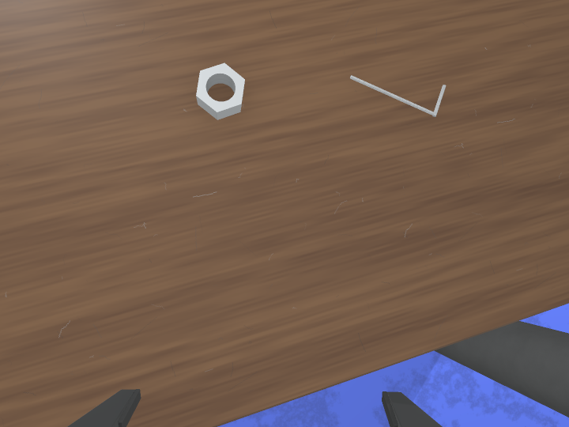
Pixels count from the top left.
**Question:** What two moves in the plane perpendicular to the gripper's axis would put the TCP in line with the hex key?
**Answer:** Right by 103 millimeters, then up by 116 millimeters

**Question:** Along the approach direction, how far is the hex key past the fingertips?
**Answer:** Approx. 197 millimeters

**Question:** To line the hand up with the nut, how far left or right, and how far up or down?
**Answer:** Left by 40 millimeters, then up by 130 millimeters

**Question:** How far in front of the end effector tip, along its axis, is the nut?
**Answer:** Approx. 170 millimeters

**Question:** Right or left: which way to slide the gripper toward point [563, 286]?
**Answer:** Right

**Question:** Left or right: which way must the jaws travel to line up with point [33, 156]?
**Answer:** Left

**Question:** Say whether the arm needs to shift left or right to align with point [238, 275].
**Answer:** Left

